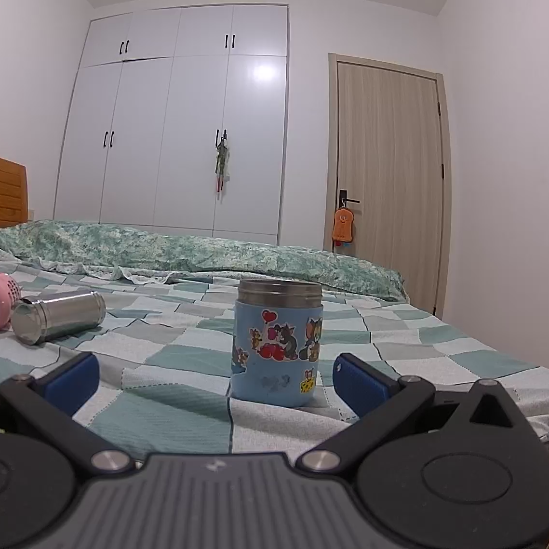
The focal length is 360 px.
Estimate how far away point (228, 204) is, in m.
2.358
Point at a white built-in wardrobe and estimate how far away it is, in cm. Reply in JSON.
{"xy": [164, 80], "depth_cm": 239.2}
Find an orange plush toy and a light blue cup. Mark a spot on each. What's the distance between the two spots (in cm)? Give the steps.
Orange plush toy: pixel (343, 217), depth ≈ 220.3 cm
Light blue cup: pixel (276, 336), depth ≈ 28.7 cm
Difference across the image ≈ 83.4 cm
Depth difference = 220.3 - 28.7 = 191.6 cm
Straight-line distance = √(difference across the image² + depth difference²) = √(83.4² + 191.6²) = 209.0 cm
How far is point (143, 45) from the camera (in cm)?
240.6
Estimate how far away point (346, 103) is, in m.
2.202
